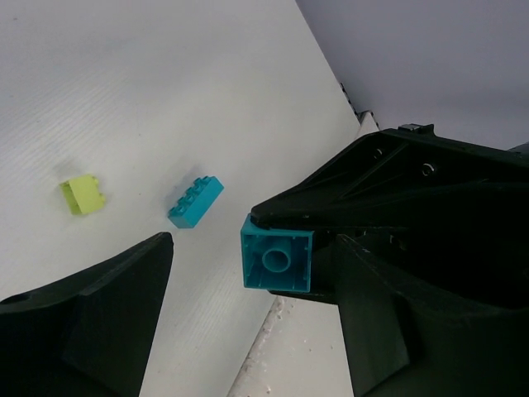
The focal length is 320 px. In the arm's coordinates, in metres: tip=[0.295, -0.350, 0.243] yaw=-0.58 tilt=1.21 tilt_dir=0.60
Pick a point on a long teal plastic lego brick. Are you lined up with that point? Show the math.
Long teal plastic lego brick: at (276, 254)
Going straight down, the gripper lands at: (249, 240)
Error right in the image ≈ 0.010 m
Error up in the image ≈ -0.006 m
Image right, in the arm's axes = (cos(yaw), sin(yaw)) = (cos(-0.58), sin(-0.58)) = (0.836, -0.548)
Image up, in the arm's axes = (-sin(yaw), cos(yaw)) = (0.548, 0.836)
Move = error right × image right + error up × image up = 0.010 × (0.836, -0.548) + (-0.006) × (0.548, 0.836) = (0.005, -0.010) m
New position = tip + move = (0.295, -0.350) + (0.005, -0.010) = (0.300, -0.360) m
Distance to move = √(0.005² + (-0.010)²) = 0.011 m
Lined up (within 0.02 m)? 0.011 < 0.02, so yes
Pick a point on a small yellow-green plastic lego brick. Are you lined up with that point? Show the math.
Small yellow-green plastic lego brick: at (81, 193)
Going straight down, the gripper lands at: (249, 240)
Error right in the image ≈ -0.021 m
Error up in the image ≈ 0.043 m
Image right, in the arm's axes = (cos(yaw), sin(yaw)) = (cos(-0.58), sin(-0.58)) = (0.836, -0.548)
Image up, in the arm's axes = (-sin(yaw), cos(yaw)) = (0.548, 0.836)
Move = error right × image right + error up × image up = -0.021 × (0.836, -0.548) + 0.043 × (0.548, 0.836) = (0.006, 0.047) m
New position = tip + move = (0.295, -0.350) + (0.006, 0.047) = (0.301, -0.303) m
Distance to move = √(0.006² + 0.047²) = 0.047 m
Lined up (within 0.02 m)? 0.047 ≥ 0.02, so no
